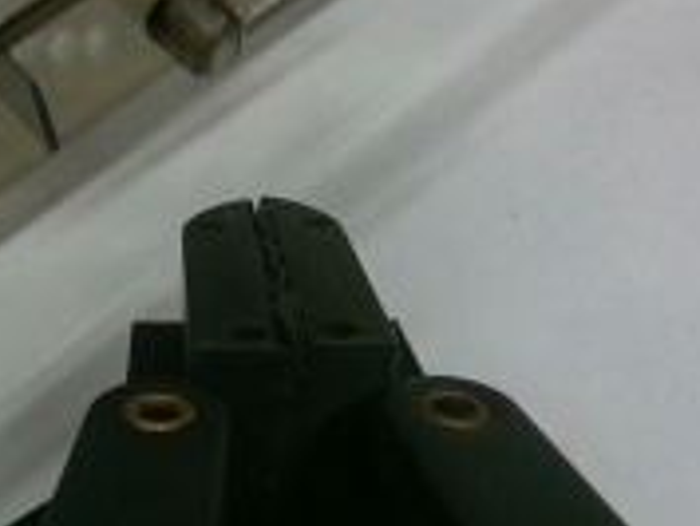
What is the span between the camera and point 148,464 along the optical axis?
0.064 m

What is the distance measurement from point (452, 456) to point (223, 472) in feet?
0.058

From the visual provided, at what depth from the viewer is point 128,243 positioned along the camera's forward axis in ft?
0.498

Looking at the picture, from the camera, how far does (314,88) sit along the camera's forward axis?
0.170m

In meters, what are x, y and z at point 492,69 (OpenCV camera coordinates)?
(0.026, -0.038, 0.175)

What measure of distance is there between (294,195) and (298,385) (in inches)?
3.35

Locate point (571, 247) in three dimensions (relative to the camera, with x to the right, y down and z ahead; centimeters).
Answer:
(3.7, -0.3, 15.9)

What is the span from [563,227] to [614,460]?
4.1cm

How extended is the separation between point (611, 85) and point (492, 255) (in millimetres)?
44

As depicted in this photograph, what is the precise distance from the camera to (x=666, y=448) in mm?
145

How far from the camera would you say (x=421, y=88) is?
6.76 inches

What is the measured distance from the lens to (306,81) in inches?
6.71

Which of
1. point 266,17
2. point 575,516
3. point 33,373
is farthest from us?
point 33,373

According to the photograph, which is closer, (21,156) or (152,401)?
(152,401)

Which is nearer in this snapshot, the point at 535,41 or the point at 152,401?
the point at 152,401

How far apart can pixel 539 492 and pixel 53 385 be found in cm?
9.6

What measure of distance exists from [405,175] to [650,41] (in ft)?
0.189

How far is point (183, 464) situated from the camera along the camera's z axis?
6.4 cm

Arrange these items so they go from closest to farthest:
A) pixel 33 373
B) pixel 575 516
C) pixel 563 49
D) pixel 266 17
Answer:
pixel 575 516
pixel 266 17
pixel 33 373
pixel 563 49

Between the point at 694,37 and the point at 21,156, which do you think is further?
the point at 694,37

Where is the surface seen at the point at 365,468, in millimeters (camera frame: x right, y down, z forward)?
(1, 18, 79)

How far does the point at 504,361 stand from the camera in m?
0.149

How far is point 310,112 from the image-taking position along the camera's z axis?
16.7 cm
